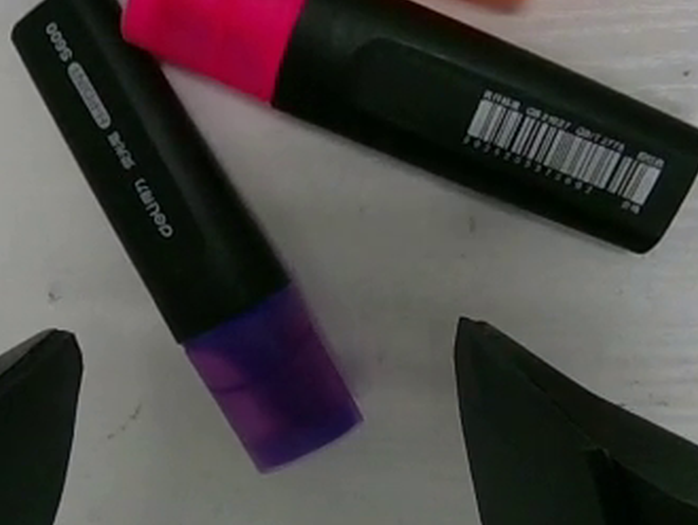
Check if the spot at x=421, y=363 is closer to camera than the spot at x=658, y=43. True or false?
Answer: False
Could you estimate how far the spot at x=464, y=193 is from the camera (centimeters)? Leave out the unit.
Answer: 16.5
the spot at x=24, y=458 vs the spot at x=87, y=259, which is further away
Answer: spot at x=87, y=259
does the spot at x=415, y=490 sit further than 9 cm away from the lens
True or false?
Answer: True
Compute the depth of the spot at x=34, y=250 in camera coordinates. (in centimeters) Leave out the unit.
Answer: 18.9
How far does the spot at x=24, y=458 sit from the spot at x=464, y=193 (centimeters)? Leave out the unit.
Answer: 9.4
